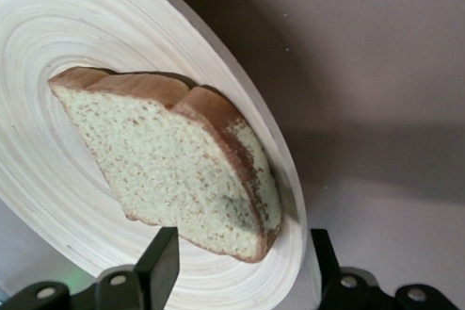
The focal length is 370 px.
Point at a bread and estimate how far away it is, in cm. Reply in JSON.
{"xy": [180, 156], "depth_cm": 17.1}
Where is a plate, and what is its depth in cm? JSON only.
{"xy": [58, 1], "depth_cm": 18.5}
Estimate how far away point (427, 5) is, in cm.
14.1
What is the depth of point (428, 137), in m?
0.170
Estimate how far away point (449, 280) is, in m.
0.213
